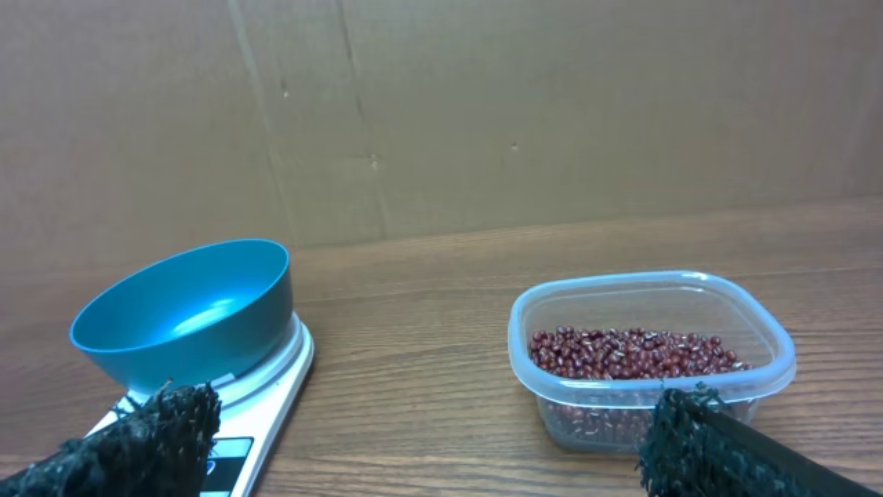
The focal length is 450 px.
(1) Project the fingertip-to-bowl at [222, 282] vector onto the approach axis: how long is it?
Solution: 31.6 centimetres
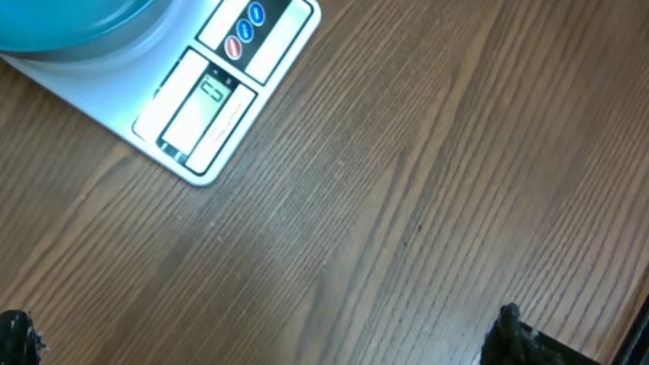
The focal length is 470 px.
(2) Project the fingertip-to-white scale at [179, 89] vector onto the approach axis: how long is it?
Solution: 22.4 centimetres
